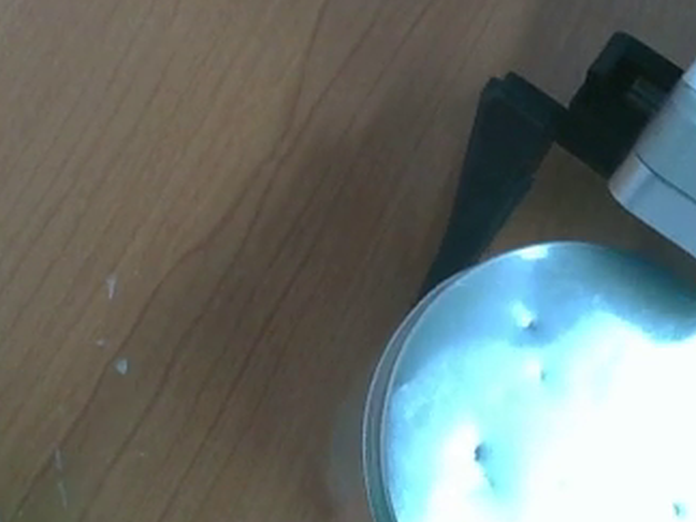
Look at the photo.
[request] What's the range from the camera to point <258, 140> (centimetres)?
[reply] 28
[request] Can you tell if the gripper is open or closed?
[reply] No, not clear from this view
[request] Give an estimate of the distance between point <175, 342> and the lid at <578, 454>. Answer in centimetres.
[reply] 14
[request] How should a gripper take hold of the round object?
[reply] Grip it gently by its rim
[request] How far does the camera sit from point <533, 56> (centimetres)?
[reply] 30
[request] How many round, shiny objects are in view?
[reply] There is one round, shiny object.
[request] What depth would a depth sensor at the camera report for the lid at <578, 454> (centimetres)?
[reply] 16
